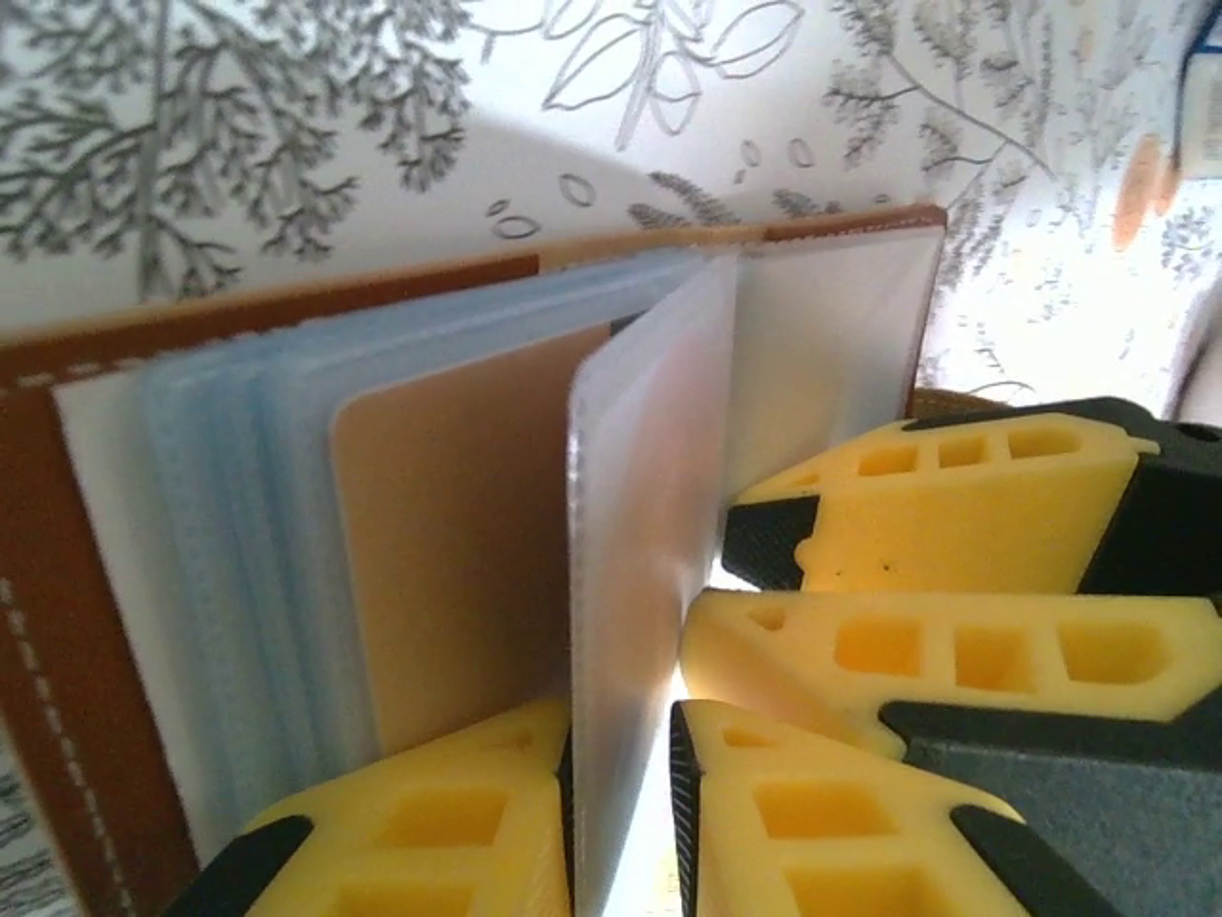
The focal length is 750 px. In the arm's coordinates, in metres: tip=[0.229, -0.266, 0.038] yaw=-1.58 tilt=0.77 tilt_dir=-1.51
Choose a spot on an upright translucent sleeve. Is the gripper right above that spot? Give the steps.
Upright translucent sleeve: pixel (640, 480)
Going straight down, the gripper lands at: (631, 732)
Error right in the picture ≈ 0.000 m
Error up in the picture ≈ 0.036 m
Picture right, in the arm's axes = (cos(yaw), sin(yaw)) = (cos(-1.58), sin(-1.58)) = (-0.009, -1.000)
Picture up, in the arm's axes = (-sin(yaw), cos(yaw)) = (1.000, -0.009)
Move = error right × picture right + error up × picture up = 0.000 × (-0.009, -1.000) + 0.036 × (1.000, -0.009) = (0.036, 0.000) m
New position = tip + move = (0.229, -0.266) + (0.036, 0.000) = (0.265, -0.266) m
Distance to move = √(0.036² + 0.000²) = 0.036 m
Lined up (within 0.02 m)? 0.036 ≥ 0.02, so no
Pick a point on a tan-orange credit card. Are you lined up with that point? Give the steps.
Tan-orange credit card: pixel (461, 545)
Going straight down, the gripper lands at: (631, 732)
Error right in the picture ≈ -0.017 m
Error up in the picture ≈ 0.033 m
Picture right, in the arm's axes = (cos(yaw), sin(yaw)) = (cos(-1.58), sin(-1.58)) = (-0.009, -1.000)
Picture up, in the arm's axes = (-sin(yaw), cos(yaw)) = (1.000, -0.009)
Move = error right × picture right + error up × picture up = -0.017 × (-0.009, -1.000) + 0.033 × (1.000, -0.009) = (0.033, 0.017) m
New position = tip + move = (0.229, -0.266) + (0.033, 0.017) = (0.262, -0.249) m
Distance to move = √(0.033² + 0.017²) = 0.037 m
Lined up (within 0.02 m)? 0.037 ≥ 0.02, so no
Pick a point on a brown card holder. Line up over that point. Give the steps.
Brown card holder: pixel (67, 633)
Going straight down, the gripper lands at: (631, 732)
Error right in the picture ≈ -0.049 m
Error up in the picture ≈ 0.031 m
Picture right, in the arm's axes = (cos(yaw), sin(yaw)) = (cos(-1.58), sin(-1.58)) = (-0.009, -1.000)
Picture up, in the arm's axes = (-sin(yaw), cos(yaw)) = (1.000, -0.009)
Move = error right × picture right + error up × picture up = -0.049 × (-0.009, -1.000) + 0.031 × (1.000, -0.009) = (0.031, 0.049) m
New position = tip + move = (0.229, -0.266) + (0.031, 0.049) = (0.260, -0.217) m
Distance to move = √(0.031² + 0.049²) = 0.058 m
Already lined up (within 0.02 m)? 0.058 ≥ 0.02, so no
